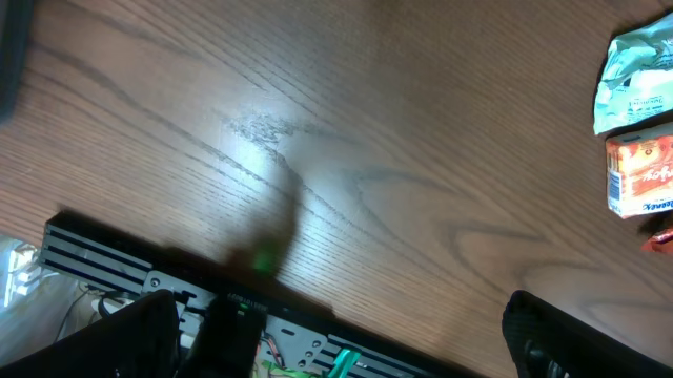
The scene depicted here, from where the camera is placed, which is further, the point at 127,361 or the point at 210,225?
the point at 210,225

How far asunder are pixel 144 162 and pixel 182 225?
0.235ft

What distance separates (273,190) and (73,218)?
8.23 inches

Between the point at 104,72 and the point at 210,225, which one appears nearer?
the point at 104,72

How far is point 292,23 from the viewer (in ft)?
0.853

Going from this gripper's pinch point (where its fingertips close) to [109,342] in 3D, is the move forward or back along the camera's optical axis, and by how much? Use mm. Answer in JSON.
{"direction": "back", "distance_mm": 26}

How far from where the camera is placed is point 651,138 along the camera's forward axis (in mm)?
270

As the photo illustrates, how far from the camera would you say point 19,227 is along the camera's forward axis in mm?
349

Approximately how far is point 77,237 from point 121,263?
47 millimetres

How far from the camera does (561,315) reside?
75 mm

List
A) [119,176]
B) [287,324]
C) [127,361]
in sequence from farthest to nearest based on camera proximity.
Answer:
[287,324]
[119,176]
[127,361]

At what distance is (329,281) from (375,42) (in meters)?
0.244

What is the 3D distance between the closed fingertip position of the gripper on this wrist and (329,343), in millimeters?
320

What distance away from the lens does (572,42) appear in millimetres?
260

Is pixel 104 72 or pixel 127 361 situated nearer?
pixel 127 361

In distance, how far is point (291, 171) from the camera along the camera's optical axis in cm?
31.6

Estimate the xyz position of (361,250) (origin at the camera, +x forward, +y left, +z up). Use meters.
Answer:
(0.353, -0.023, -0.063)

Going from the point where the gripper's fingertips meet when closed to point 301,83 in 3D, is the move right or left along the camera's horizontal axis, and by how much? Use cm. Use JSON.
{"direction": "left", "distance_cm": 3.0}

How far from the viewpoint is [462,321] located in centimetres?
39.6

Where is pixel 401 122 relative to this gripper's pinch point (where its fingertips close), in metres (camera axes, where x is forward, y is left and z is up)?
(0.197, -0.054, 0.092)

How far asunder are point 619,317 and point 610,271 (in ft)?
0.247

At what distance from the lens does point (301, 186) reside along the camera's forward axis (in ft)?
1.057

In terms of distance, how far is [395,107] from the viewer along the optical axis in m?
0.287

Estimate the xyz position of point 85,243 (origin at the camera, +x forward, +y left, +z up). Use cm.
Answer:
(33.5, 25.1, -5.3)

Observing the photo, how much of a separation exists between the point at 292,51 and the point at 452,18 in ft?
0.408

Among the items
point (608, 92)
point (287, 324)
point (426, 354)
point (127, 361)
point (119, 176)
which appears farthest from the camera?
point (426, 354)

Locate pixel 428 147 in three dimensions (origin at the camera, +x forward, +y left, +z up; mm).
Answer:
(302, -79, 38)
